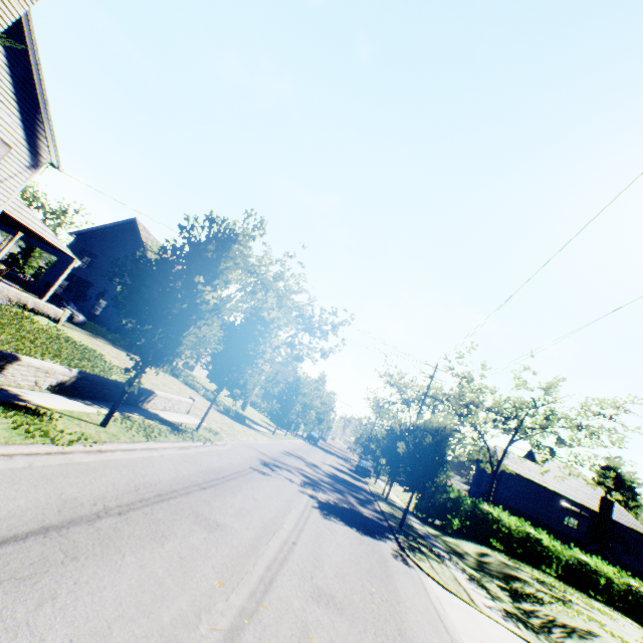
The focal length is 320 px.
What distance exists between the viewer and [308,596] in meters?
5.83

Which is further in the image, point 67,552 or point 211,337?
point 211,337

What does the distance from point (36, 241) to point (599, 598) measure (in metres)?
48.0

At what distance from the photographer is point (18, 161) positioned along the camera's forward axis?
15.7m

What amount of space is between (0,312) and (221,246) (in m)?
13.7

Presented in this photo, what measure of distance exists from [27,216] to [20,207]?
54cm

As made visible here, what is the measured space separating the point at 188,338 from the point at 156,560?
5625mm

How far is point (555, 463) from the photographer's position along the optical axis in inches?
1542

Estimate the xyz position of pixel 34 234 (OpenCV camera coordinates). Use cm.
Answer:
(-1690, -512, 1894)

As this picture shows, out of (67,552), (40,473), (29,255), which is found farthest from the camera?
(29,255)

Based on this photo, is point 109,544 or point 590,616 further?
point 590,616

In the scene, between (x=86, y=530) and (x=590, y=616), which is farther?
(x=590, y=616)

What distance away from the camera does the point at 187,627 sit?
379 cm

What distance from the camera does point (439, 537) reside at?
21.0 meters

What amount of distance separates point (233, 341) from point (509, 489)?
36.3 m

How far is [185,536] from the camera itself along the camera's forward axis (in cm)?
573

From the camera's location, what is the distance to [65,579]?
361 cm

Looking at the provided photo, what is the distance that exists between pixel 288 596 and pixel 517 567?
904 inches

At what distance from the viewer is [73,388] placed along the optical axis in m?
10.4

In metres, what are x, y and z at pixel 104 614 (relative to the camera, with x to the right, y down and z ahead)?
(-2.31, 3.12, 3.42)

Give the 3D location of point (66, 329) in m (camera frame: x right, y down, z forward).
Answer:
(-16.36, 0.48, 20.66)

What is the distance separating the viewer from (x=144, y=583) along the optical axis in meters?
4.14

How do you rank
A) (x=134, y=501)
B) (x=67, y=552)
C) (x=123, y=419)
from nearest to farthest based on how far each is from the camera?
(x=67, y=552) → (x=134, y=501) → (x=123, y=419)
